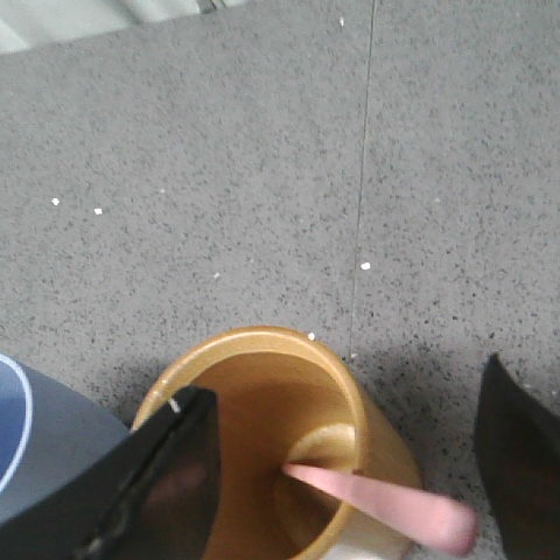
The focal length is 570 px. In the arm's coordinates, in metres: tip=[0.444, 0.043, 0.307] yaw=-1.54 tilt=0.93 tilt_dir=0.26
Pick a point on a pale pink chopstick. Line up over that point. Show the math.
Pale pink chopstick: pixel (435, 522)
Spot straight below the gripper: (467, 530)
Offset right in the picture ≈ 0.018 m (measured in the arm's xy plane; from this camera angle, the point appears left of the landing spot)
Offset up in the picture ≈ -0.021 m
Picture right, in the arm's axes = (cos(yaw), sin(yaw)) = (cos(-1.54), sin(-1.54)) = (0.031, -1.000)
Picture up, in the arm's axes = (-sin(yaw), cos(yaw)) = (1.000, 0.031)
Move = offset right × picture right + offset up × picture up = 0.018 × (0.031, -1.000) + (-0.021) × (1.000, 0.031) = (-0.020, -0.019) m
Target = tip + move = (0.444, 0.043) + (-0.020, -0.019) = (0.424, 0.024) m
Length of the move = √((-0.020)² + (-0.019)²) = 0.028 m
Lined up before the move (within 0.02 m)? 0.028 ≥ 0.02, so no
